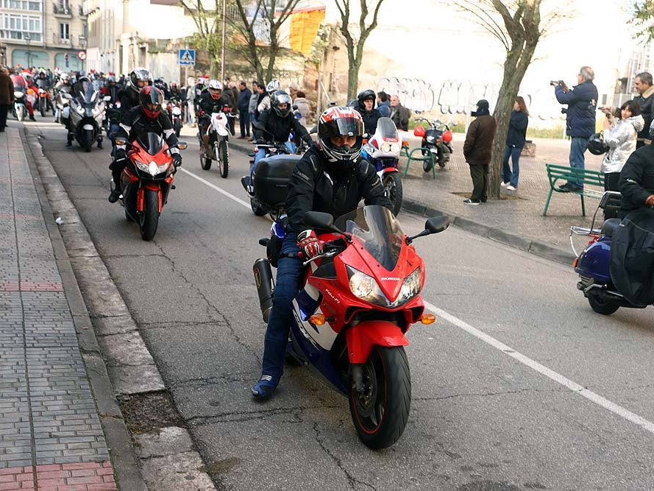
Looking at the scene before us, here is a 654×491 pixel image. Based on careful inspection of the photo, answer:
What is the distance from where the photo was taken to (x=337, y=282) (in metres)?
4.34

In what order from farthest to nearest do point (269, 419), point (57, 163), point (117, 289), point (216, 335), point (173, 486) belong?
point (57, 163) → point (117, 289) → point (216, 335) → point (269, 419) → point (173, 486)

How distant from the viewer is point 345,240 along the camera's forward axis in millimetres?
4429

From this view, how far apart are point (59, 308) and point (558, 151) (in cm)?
2496

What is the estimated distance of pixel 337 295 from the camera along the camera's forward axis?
4297mm

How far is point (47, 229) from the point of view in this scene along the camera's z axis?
9.51 m

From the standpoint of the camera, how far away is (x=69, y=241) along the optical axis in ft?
31.0

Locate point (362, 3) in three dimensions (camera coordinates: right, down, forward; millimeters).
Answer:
(1036, -7093, 23816)

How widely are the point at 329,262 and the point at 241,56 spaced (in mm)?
38025

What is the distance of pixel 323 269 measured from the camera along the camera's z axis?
4493 millimetres

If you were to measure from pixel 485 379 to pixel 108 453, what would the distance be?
270 cm

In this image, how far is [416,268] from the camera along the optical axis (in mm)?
4338

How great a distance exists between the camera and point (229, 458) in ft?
13.8

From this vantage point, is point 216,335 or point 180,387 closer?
point 180,387

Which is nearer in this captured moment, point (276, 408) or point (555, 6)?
point (276, 408)

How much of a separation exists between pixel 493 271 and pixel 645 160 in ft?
9.13

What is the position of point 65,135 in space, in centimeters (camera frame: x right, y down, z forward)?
(-810, -341, 2525)

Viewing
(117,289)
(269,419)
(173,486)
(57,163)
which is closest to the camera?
(173,486)

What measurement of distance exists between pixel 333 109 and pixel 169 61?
4658cm

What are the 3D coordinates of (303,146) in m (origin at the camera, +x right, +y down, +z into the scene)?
(-0.37, -1.56, 12.81)

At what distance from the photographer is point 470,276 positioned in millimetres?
8855

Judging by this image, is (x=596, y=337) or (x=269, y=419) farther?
(x=596, y=337)

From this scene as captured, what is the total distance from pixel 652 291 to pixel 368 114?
27.4ft
